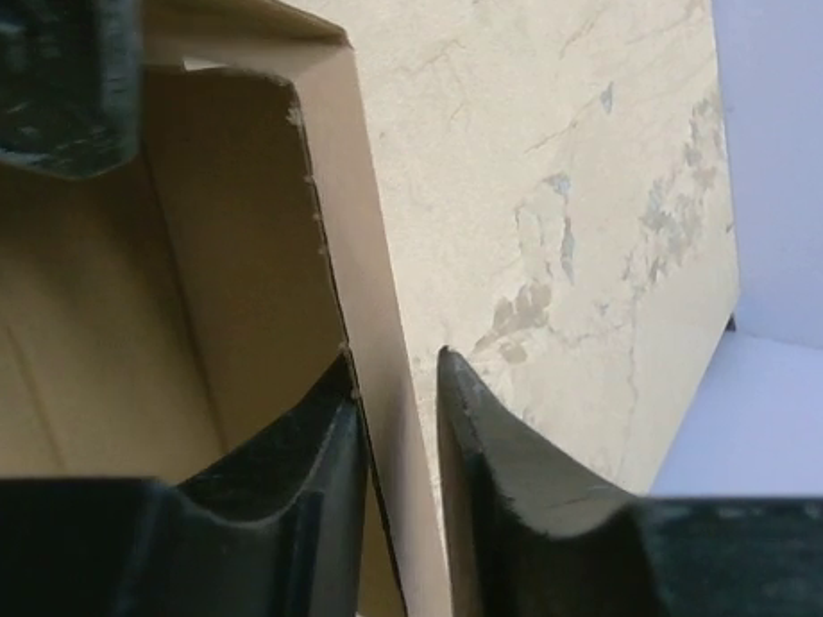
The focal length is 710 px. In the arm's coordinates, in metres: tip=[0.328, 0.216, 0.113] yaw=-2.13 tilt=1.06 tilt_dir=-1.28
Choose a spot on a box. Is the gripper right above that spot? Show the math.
Box: pixel (126, 321)
Going straight down, the gripper lands at: (153, 303)
Error right in the picture ≈ -0.008 m
Error up in the picture ≈ -0.004 m
Picture right, in the arm's axes = (cos(yaw), sin(yaw)) = (cos(-2.13), sin(-2.13)) = (-0.531, -0.848)
Picture up, in the arm's axes = (-sin(yaw), cos(yaw)) = (0.848, -0.531)
Move = error right × picture right + error up × picture up = -0.008 × (-0.531, -0.848) + (-0.004) × (0.848, -0.531) = (0.001, 0.009) m
Target = tip + move = (0.328, 0.216) + (0.001, 0.009) = (0.329, 0.225) m
Distance to move = √(0.001² + 0.009²) = 0.009 m
Lined up (within 0.02 m)? 0.009 < 0.02, so yes
